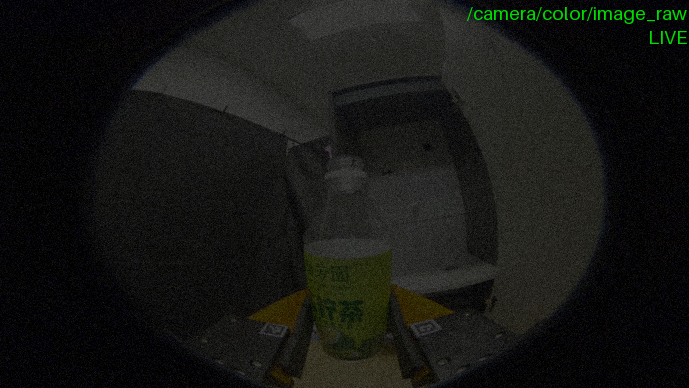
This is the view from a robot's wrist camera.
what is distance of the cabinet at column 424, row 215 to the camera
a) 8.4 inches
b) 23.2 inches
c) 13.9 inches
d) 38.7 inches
b
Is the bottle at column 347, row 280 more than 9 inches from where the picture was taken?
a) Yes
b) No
b
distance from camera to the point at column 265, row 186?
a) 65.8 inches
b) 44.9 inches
b
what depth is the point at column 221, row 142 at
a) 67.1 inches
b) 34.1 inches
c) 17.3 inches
b
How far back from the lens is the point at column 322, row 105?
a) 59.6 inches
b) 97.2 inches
b
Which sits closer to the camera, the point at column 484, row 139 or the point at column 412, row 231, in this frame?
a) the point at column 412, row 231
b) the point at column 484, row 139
b
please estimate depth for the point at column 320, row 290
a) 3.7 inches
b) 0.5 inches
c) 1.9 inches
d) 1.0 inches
a
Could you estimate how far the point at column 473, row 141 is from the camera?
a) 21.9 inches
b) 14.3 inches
b
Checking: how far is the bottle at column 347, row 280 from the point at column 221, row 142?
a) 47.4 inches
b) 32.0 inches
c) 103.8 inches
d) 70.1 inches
a
